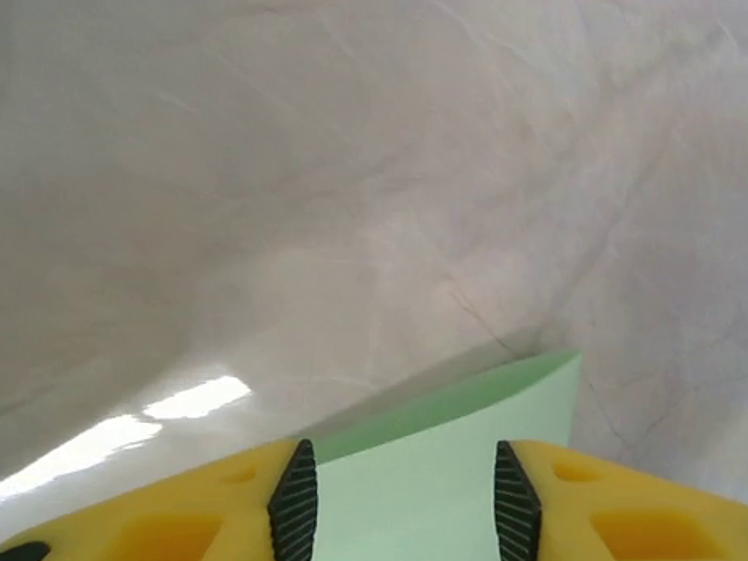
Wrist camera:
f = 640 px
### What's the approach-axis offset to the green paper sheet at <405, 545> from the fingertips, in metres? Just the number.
0.034

